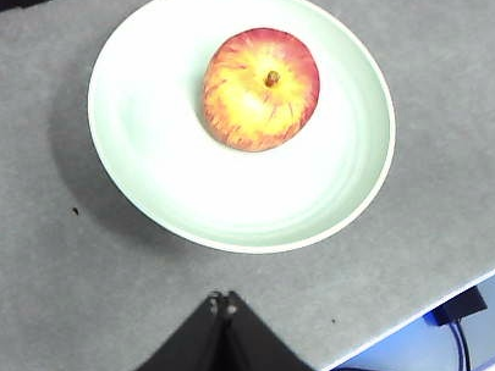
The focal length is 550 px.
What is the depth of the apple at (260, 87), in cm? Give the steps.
Physical size ≈ 7.5 cm
Edges: (260, 28), (260, 150)
Apparent size = 150 - 28 = 122 px
Depth = focal length · physical size / apparent size = 550 · 7.5 / 122 = 33.8 cm
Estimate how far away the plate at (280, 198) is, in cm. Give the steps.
Physical size ≈ 19.9 cm
Edges: (88, 117), (394, 117)
Apparent size = 394 - 88 = 306 px
Depth = focal length · physical size / apparent size = 550 · 19.9 / 306 = 35.8 cm
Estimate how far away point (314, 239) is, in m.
0.330
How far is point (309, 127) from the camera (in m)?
0.381
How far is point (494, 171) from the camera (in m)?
0.390
